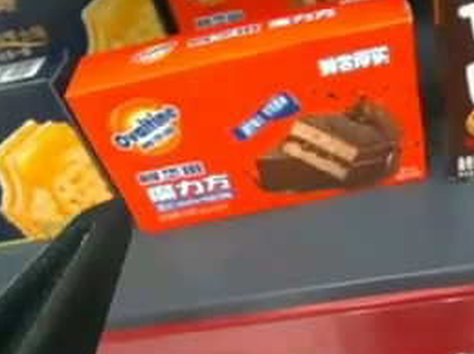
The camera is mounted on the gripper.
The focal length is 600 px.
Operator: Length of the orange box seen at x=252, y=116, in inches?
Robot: 6.8 in
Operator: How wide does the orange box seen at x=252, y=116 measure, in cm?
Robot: 10.4 cm
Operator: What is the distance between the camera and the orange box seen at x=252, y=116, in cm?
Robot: 30.7 cm
